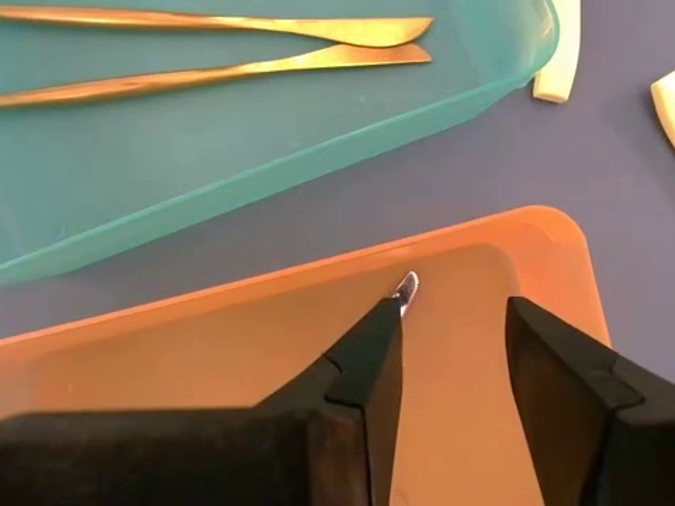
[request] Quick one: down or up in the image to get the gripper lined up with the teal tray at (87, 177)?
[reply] Up
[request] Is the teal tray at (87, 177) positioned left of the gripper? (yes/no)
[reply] Yes
